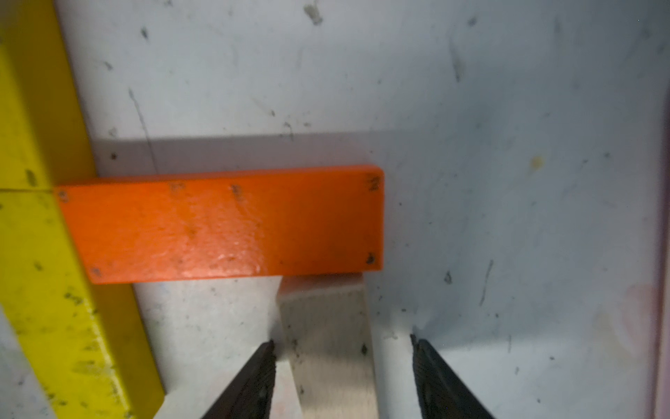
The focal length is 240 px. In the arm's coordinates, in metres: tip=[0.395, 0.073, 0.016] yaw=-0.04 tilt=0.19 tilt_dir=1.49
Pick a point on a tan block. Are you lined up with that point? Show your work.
Tan block: pixel (327, 327)
Where the gripper would land: (338, 350)
Offset right in the image: about -0.004 m
Offset up in the image: about 0.021 m
Image right, in the arm's axes = (cos(yaw), sin(yaw)) = (cos(-0.04), sin(-0.04)) = (0.999, -0.040)
Image up, in the arm's axes = (-sin(yaw), cos(yaw)) = (0.040, 0.999)
Move = offset right * image right + offset up * image up = -0.004 * (0.999, -0.040) + 0.021 * (0.040, 0.999) = (-0.003, 0.021) m
New position = tip + move = (0.395, 0.073) + (-0.003, 0.021) = (0.392, 0.094) m
Length of the move = sqrt((-0.003)^2 + 0.021^2) = 0.021 m
Lined up (within 0.02 m)? 0.021 >= 0.02, so no
